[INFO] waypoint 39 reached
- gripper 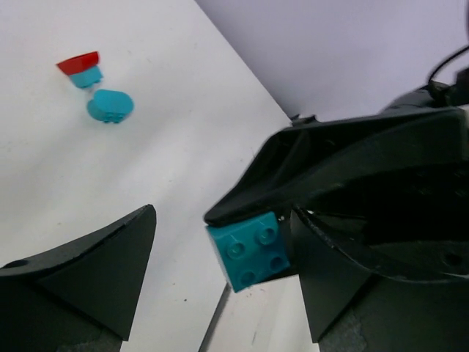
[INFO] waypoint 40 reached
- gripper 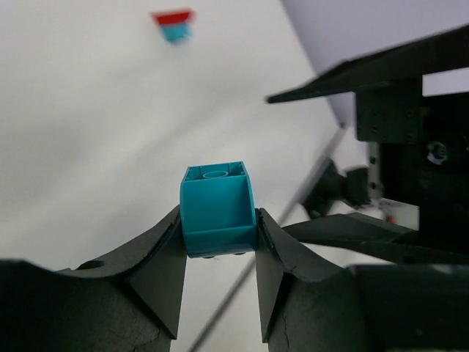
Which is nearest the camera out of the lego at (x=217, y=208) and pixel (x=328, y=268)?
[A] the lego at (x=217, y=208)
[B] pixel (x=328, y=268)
[B]
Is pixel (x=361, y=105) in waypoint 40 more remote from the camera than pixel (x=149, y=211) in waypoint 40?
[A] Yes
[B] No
[B]
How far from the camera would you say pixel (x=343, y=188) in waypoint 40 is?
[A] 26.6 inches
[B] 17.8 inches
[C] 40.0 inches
[A]
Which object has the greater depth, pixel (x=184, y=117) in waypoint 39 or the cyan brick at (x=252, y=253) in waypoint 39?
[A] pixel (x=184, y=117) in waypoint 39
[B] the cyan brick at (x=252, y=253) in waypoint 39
[A]
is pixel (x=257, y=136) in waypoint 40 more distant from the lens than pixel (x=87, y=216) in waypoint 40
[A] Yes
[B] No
[A]
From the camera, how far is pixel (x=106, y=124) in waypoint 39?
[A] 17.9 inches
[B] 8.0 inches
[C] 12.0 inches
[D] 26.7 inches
[A]
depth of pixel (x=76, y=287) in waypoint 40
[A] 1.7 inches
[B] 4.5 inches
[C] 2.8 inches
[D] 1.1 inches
[A]
